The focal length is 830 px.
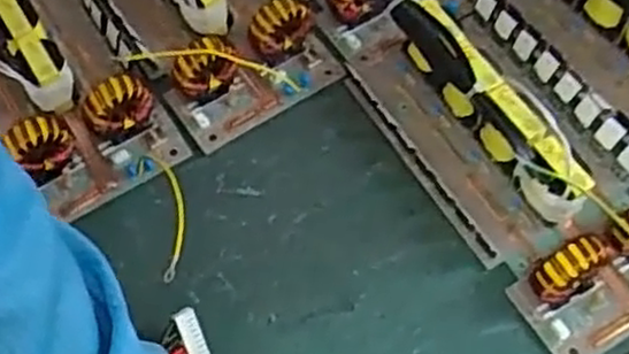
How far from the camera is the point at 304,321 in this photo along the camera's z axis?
563mm

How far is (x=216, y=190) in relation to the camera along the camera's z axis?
1.997 ft

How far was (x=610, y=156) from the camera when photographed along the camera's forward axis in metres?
0.610

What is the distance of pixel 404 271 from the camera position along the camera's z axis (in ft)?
1.912

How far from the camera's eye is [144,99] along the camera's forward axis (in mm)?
599

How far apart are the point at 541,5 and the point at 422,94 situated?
137 millimetres

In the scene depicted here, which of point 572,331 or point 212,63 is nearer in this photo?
point 572,331

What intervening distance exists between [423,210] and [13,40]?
32.7 centimetres

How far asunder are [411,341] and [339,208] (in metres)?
0.109

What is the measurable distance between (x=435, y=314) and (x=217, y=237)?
159 mm

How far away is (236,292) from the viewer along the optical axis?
0.568m

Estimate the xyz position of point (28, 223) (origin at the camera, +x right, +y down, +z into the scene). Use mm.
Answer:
(-125, 20, 358)

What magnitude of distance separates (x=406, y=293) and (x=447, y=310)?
3.0 centimetres

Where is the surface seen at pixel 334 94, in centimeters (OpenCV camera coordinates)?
(1.5, -6.4, 64.9)

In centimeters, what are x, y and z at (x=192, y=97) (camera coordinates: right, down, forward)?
(-9.4, -6.1, 63.5)

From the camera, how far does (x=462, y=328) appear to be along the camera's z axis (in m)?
0.561

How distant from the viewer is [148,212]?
0.595 m

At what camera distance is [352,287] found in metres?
0.576

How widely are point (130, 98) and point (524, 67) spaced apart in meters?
0.302

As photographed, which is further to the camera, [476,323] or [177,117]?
[177,117]

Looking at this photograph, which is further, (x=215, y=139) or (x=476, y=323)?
(x=215, y=139)
